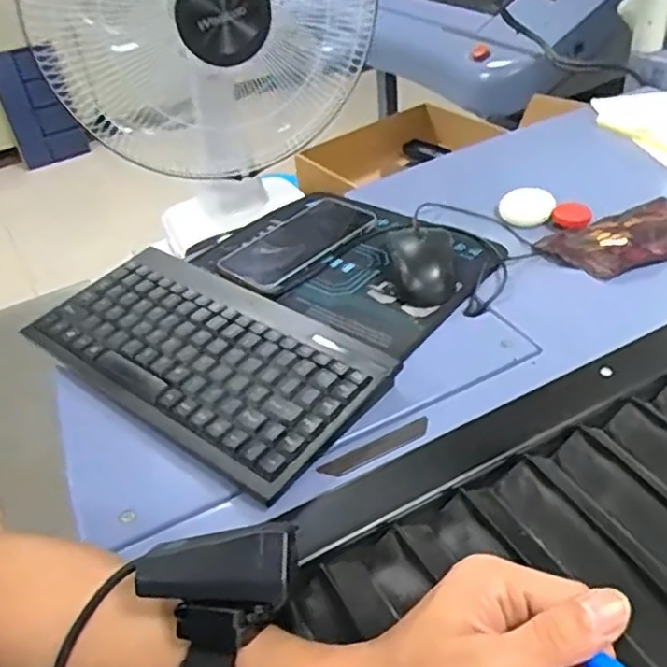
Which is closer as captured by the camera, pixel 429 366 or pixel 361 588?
pixel 361 588

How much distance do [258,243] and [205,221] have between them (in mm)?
593

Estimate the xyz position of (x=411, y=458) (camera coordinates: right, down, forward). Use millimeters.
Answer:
(53, 85, 451)

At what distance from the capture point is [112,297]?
1.883 feet

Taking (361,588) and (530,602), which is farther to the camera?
(361,588)

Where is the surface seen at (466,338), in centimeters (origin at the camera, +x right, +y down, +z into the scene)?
(10.8, 0.4, 54.1)

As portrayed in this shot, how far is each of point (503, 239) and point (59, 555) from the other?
1.774 feet

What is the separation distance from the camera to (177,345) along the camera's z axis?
1.709 feet

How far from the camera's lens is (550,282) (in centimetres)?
59.5

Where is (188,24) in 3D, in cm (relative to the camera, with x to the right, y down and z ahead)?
(-18.9, -40.2, 86.6)

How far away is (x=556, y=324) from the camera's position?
545 mm

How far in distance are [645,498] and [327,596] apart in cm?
21.1

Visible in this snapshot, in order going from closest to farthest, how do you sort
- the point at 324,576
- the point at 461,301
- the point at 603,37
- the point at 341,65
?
the point at 324,576
the point at 461,301
the point at 341,65
the point at 603,37

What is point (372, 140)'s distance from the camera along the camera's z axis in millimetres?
1429

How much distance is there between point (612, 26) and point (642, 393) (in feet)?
4.469

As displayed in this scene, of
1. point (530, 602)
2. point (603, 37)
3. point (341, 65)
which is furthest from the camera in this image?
point (603, 37)

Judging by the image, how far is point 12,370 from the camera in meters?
0.984

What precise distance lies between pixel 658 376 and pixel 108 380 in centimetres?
41.5

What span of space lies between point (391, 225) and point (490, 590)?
45.1cm

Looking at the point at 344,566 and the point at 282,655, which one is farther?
the point at 344,566

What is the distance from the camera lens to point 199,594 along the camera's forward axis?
11.48 inches

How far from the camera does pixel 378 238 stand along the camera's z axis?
66.1 cm

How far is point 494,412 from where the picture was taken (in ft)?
1.566
